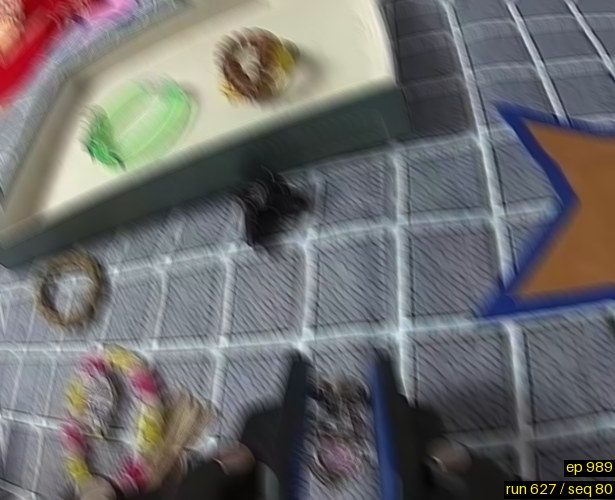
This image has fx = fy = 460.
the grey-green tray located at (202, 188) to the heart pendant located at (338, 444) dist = 5.8 inches
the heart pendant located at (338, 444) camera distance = 4.5 inches
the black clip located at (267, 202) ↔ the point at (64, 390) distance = 5.8 inches
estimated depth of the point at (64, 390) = 8.2 inches
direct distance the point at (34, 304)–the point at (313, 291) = 7.6 inches
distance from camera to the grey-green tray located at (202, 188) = 8.7 inches
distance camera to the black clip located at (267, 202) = 7.6 inches
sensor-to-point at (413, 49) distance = 9.3 inches
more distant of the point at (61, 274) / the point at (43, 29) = the point at (43, 29)
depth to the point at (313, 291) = 7.1 inches
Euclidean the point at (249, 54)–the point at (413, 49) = 4.5 inches
